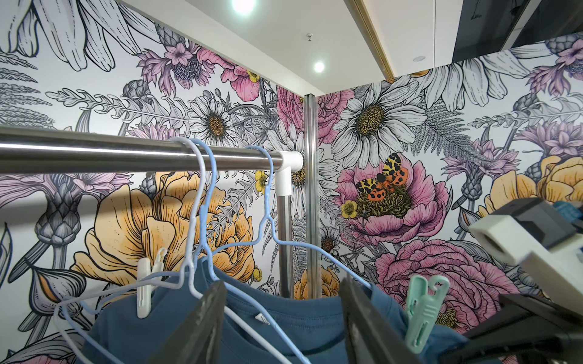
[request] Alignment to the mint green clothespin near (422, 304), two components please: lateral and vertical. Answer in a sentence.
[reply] Slide 11.3 centimeters right and 7.7 centimeters down.
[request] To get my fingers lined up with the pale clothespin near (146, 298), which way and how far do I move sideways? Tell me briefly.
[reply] 16.8 centimeters left or so.
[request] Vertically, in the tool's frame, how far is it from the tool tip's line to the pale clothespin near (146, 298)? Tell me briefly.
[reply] Target offset 14.9 centimeters down.
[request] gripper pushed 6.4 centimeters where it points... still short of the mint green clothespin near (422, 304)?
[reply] No.
